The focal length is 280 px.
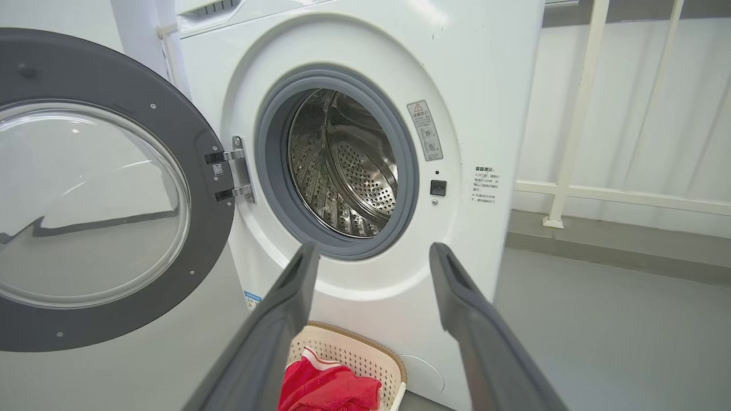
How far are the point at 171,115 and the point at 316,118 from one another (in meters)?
0.343

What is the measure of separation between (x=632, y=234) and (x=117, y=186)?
1.566m

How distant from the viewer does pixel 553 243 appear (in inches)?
41.36

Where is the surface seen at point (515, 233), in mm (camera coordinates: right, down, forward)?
(589, 114, 1085)

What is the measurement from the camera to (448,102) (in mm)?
340

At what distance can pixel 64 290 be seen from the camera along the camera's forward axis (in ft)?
1.268

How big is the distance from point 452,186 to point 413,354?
1.076 feet

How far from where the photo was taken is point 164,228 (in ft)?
1.523

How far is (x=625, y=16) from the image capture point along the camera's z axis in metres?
0.861

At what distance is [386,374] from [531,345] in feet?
1.275

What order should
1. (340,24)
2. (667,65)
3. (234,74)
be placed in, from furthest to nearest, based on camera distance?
1. (667,65)
2. (234,74)
3. (340,24)

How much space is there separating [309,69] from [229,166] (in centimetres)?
24.7

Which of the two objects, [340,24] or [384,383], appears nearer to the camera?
[340,24]

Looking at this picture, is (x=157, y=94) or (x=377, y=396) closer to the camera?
(x=157, y=94)

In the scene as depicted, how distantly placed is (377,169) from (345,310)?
39.9cm

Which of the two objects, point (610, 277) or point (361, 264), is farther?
point (610, 277)

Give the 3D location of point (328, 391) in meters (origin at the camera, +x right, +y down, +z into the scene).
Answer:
(-0.060, 0.324, 0.480)

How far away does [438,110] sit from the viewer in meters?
0.361

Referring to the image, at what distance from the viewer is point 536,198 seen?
114.8 cm

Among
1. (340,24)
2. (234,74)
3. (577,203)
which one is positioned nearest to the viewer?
(340,24)

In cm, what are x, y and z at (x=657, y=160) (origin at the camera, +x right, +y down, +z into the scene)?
(103.0, -15.4, 94.6)

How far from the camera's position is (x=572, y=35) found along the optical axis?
0.927m

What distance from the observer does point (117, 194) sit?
39.2 centimetres
